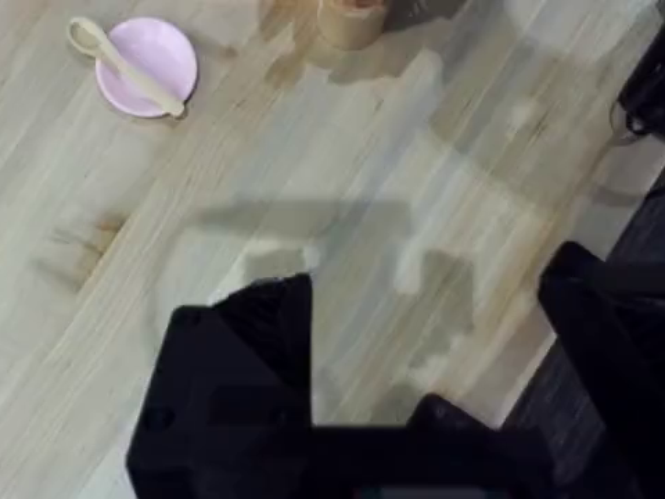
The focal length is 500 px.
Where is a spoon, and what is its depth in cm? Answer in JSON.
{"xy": [87, 36], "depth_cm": 40.2}
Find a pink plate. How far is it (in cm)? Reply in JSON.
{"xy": [153, 43], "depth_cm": 40.8}
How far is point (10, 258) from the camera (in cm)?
40.7
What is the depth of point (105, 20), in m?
0.412
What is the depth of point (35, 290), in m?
0.408
